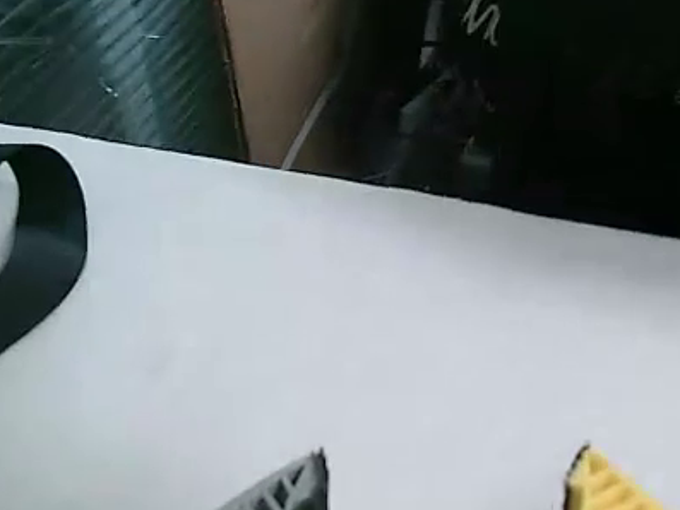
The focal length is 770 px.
1. Checking: how far is point (x=261, y=223) from my camera right now in centimeters? Reply in plain English.
The camera sees point (x=261, y=223) at a depth of 44.2 centimetres.
2. Report the point-to-point distance between point (x=165, y=396) and point (x=273, y=237). Answer in centimeters. Reply in plain English.
In the real scene, point (x=165, y=396) and point (x=273, y=237) are separated by 11.6 centimetres, point to point.
3. Point (x=273, y=237) or point (x=238, y=351): which one is nearer the camera? Reply in plain English.
Measured from the camera, the closer of point (x=273, y=237) and point (x=238, y=351) is point (x=238, y=351).
4. Is the distance from the camera to point (x=295, y=409) smaller than the distance from the camera to point (x=113, y=29)? Reply YES or NO.
YES
5. Point (x=165, y=396) is it farther from camera than point (x=542, y=235)? Reply YES or NO.
NO
